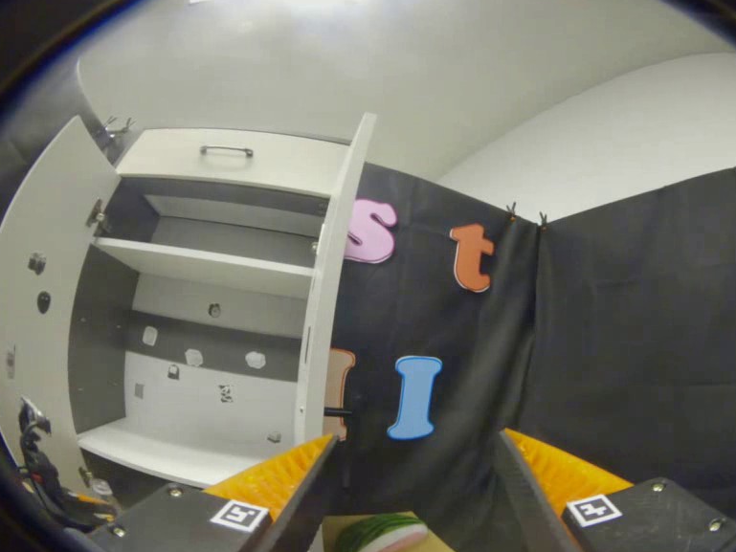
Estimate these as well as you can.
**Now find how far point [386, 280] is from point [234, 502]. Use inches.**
~33.9 inches

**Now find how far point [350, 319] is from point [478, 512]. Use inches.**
~37.0 inches

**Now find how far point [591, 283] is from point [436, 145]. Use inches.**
~69.3 inches

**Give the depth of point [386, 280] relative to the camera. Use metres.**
~0.919 metres

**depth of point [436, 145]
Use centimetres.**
~212.9 centimetres

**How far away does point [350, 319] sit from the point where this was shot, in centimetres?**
~86.1 centimetres

